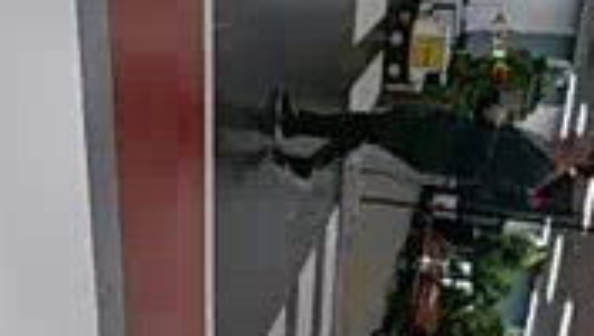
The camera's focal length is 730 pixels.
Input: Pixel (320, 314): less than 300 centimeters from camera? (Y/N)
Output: N
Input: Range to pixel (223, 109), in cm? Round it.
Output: 344 centimeters
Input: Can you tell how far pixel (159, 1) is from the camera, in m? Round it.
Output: 2.58 meters
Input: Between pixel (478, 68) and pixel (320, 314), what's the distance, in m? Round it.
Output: 4.41 meters
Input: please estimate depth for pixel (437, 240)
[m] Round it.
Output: 13.93 meters
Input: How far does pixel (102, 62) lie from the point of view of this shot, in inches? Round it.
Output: 87 inches
